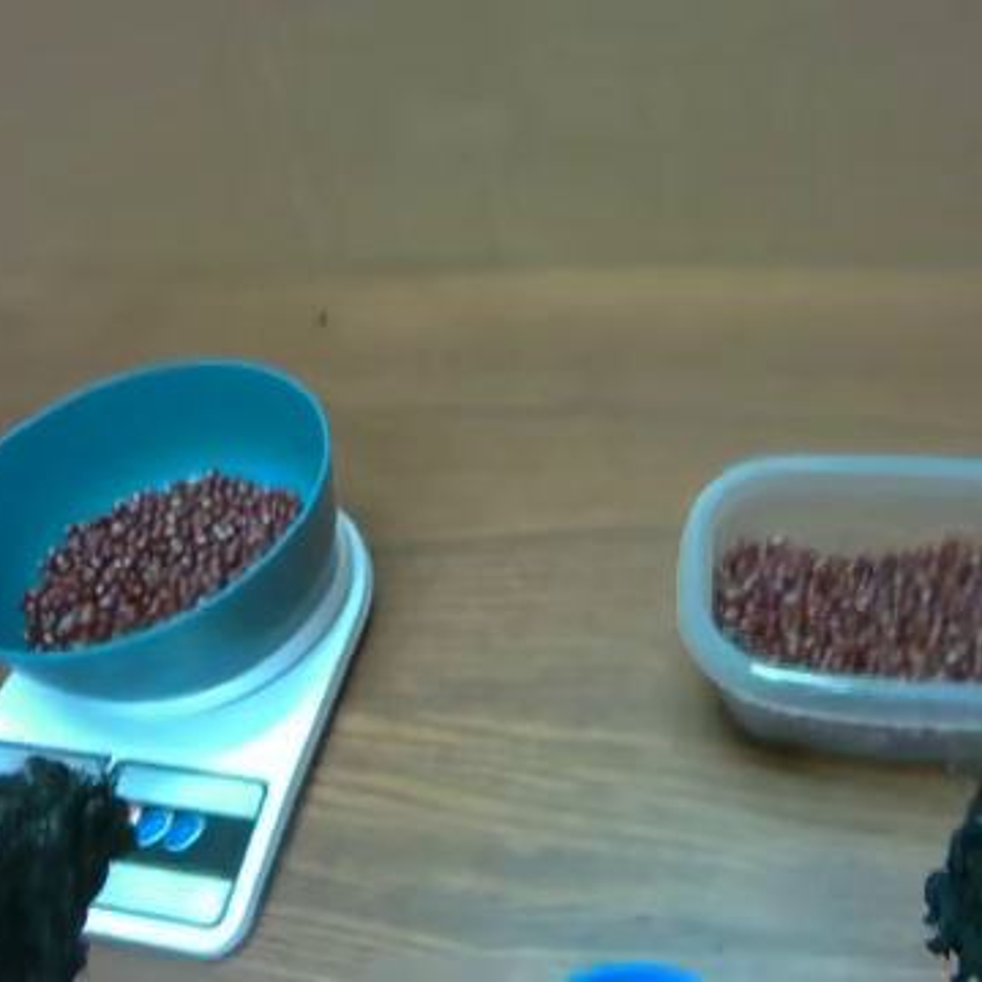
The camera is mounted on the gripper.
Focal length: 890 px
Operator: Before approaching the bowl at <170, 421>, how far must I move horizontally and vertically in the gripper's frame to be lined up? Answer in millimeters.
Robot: 184 mm to the left; 79 mm down
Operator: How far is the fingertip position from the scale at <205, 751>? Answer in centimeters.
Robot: Roughly 31.0 cm
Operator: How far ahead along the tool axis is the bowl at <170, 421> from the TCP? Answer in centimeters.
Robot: Roughly 33.3 cm
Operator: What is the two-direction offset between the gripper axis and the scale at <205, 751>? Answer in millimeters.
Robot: 139 mm to the left; 179 mm down
